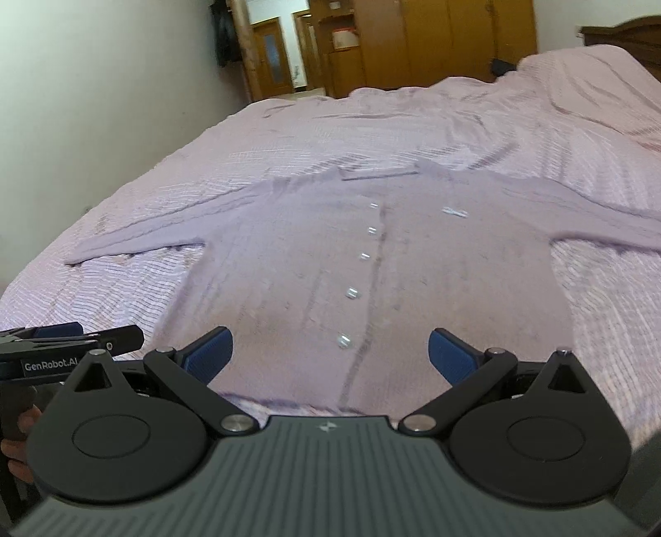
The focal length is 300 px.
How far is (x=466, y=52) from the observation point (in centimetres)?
210.2

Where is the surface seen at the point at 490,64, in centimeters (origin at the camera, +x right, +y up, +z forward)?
(153.4, 184.1, 210.8)

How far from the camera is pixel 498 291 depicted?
275 mm

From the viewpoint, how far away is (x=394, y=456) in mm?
50

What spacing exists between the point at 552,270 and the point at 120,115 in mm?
2474

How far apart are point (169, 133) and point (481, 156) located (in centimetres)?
248.3

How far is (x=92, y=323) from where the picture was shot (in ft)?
1.10

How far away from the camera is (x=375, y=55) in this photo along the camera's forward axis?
2317 millimetres

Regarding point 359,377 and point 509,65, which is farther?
point 509,65

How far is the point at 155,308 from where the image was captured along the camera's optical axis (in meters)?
0.34

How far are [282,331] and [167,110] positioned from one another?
2.62 metres

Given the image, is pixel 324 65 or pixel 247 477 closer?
pixel 247 477

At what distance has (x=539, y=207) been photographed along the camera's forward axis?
38.4 cm

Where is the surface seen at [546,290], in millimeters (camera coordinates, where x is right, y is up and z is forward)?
(229, -29, 258)

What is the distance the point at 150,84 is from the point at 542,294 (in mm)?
2715

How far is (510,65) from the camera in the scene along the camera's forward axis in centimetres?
196.7

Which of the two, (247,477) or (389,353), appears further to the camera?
(389,353)

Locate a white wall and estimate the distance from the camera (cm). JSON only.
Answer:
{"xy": [103, 103], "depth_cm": 148.7}
